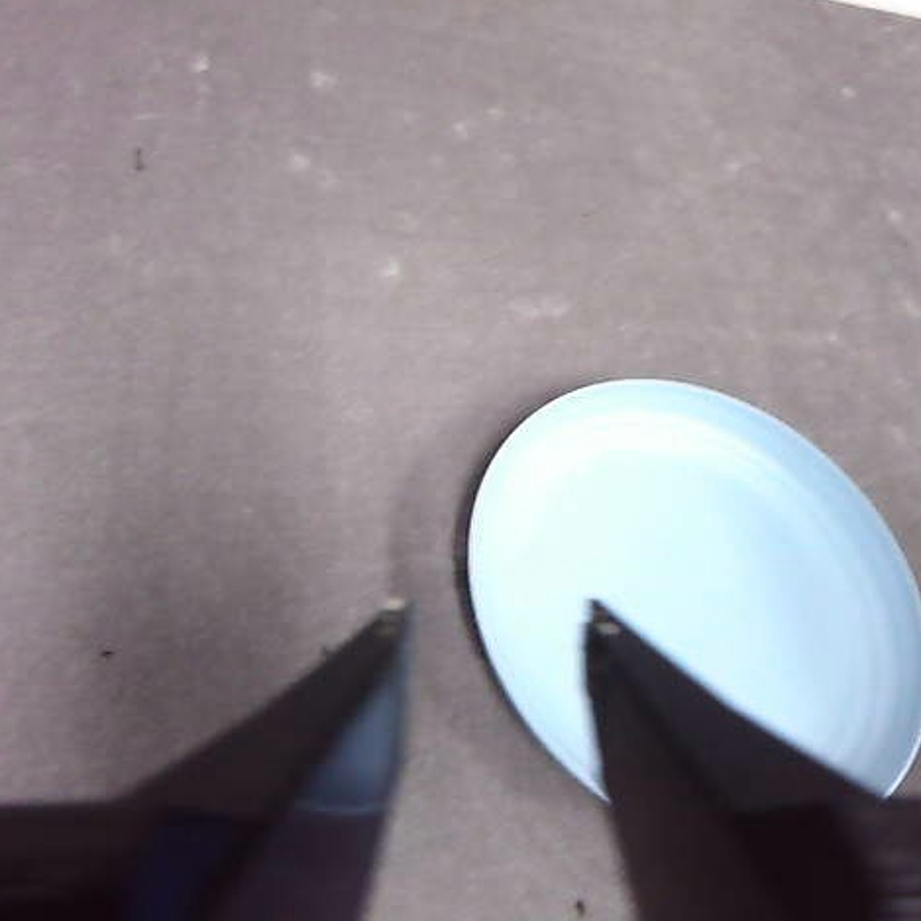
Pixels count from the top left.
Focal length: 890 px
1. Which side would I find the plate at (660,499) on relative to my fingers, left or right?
right
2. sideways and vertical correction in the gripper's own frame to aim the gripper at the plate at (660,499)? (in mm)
73 right; 89 down
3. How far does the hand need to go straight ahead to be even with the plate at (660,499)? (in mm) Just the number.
253
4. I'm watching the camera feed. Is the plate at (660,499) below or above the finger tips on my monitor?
above
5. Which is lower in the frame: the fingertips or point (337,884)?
point (337,884)
